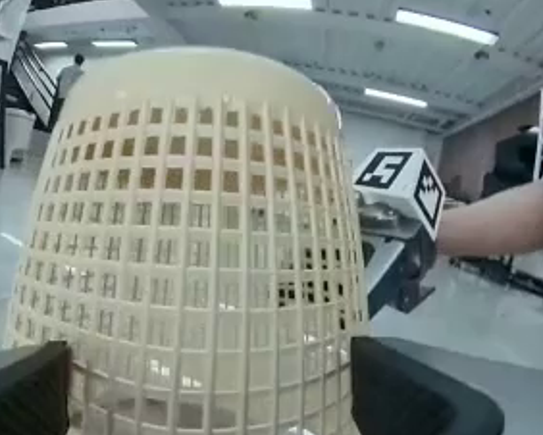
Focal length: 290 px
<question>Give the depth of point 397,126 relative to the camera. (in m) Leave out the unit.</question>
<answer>6.537</answer>
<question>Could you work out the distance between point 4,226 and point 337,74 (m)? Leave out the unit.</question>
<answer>6.352</answer>
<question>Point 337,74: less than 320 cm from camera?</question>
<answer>no</answer>
